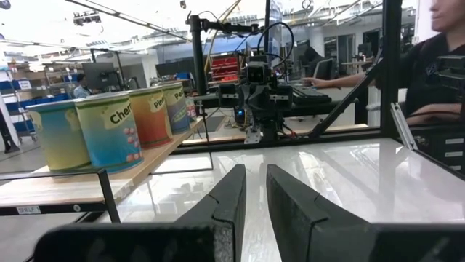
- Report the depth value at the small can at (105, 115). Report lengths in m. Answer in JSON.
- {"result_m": 0.286}
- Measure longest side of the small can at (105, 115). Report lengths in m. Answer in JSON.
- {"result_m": 0.097}
